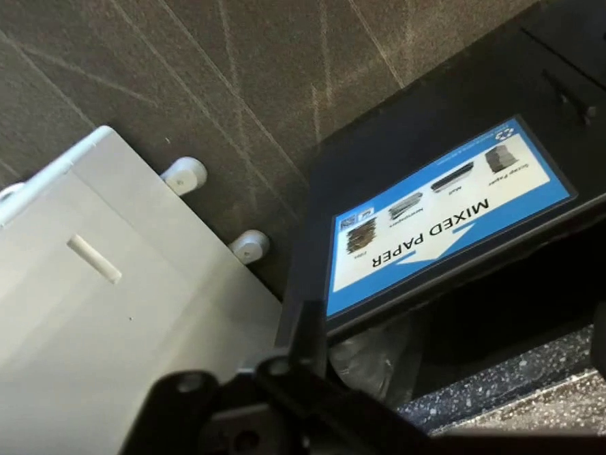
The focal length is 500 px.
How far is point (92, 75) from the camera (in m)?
1.079
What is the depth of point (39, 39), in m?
1.042
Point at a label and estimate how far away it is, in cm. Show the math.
Location: (490, 183)
Endpoints: (332, 262), (543, 156)
Size in pixels = √((543 − 332)² + (262 − 156)²) = 236 px
Real size ≈ 28.2 cm
Distance from the camera = focal length × real size / size in pixels = 500 × 28.2 / 236 = 59.7 cm
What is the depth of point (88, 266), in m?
0.852
